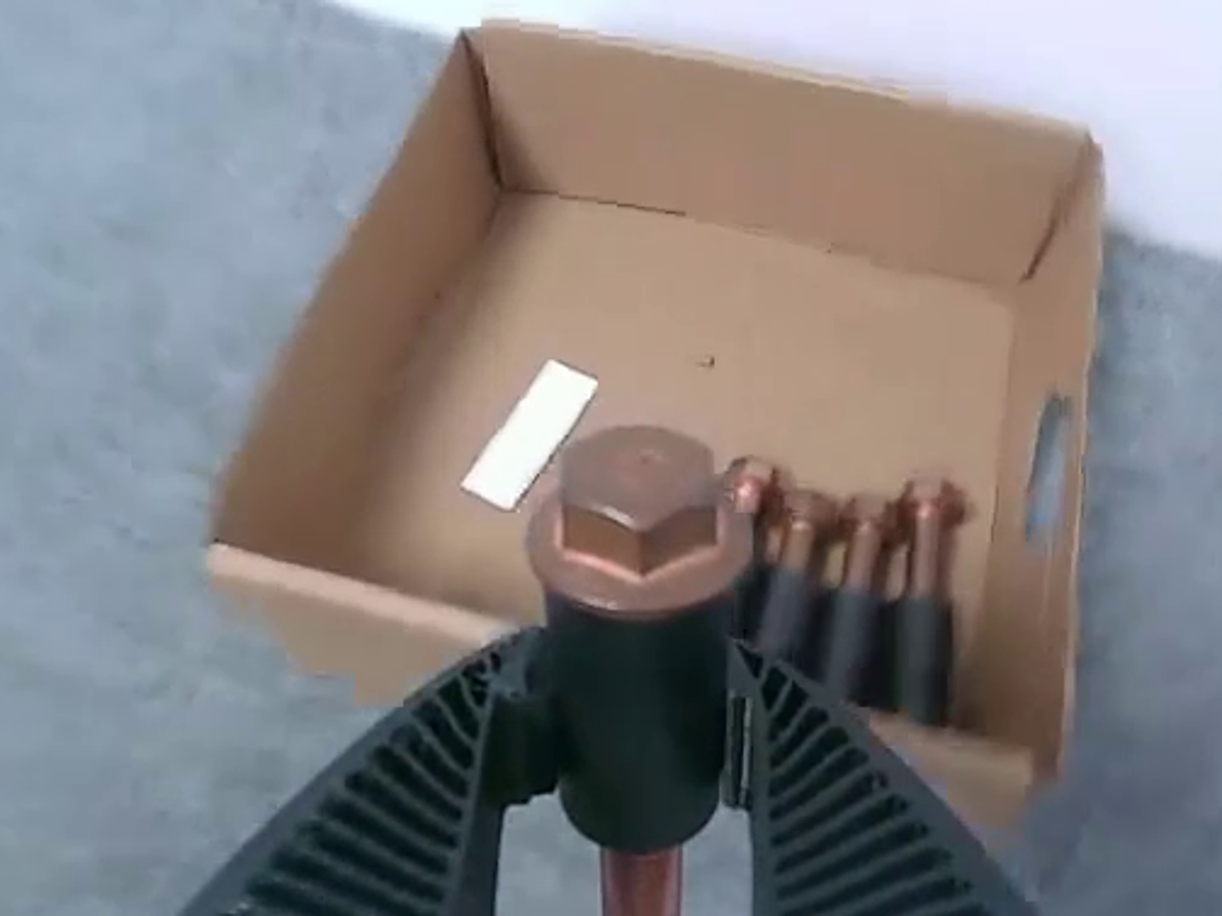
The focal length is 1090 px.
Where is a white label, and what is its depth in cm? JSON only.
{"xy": [533, 433], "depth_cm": 33.2}
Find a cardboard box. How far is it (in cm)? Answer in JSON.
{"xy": [363, 283], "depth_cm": 30.0}
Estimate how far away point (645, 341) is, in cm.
35.3
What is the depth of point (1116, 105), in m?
0.362
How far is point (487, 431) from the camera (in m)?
0.334
